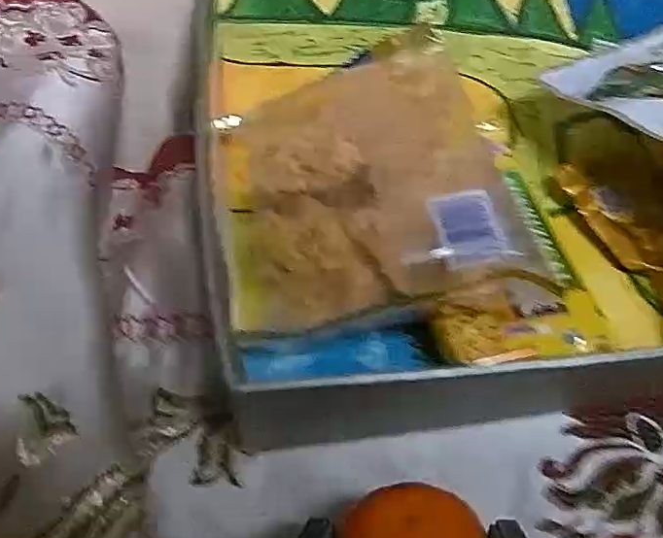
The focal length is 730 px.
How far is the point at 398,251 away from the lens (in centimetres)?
18.3

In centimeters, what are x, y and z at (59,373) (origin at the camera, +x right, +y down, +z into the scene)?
(-5.6, 2.0, 14.0)

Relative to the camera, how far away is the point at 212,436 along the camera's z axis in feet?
0.590

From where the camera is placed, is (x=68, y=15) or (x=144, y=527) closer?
(x=144, y=527)

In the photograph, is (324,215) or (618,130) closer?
(324,215)

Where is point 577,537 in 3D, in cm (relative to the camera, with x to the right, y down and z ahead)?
(5.9, 6.4, 15.8)

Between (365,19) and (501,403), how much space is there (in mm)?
201

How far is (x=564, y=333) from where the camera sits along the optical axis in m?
0.194

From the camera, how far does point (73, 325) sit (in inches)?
5.98

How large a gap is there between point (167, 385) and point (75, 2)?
138mm

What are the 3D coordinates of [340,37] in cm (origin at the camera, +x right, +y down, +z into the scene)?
(0.2, -10.1, 30.3)

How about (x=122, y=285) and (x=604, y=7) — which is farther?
(x=604, y=7)

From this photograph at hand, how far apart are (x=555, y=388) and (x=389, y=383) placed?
0.047 m

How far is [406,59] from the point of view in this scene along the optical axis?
0.232 m

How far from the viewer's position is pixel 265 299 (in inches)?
7.57

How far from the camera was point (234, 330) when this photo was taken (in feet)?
0.608

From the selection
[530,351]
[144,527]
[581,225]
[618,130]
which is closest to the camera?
[144,527]

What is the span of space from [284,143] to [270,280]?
0.048m

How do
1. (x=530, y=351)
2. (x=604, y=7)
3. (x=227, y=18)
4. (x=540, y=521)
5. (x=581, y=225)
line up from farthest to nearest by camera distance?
(x=604, y=7) > (x=227, y=18) > (x=581, y=225) > (x=530, y=351) > (x=540, y=521)

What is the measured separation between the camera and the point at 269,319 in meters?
0.189

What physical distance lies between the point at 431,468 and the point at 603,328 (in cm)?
6.7

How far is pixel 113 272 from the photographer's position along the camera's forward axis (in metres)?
0.217

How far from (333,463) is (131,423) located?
2.13 inches
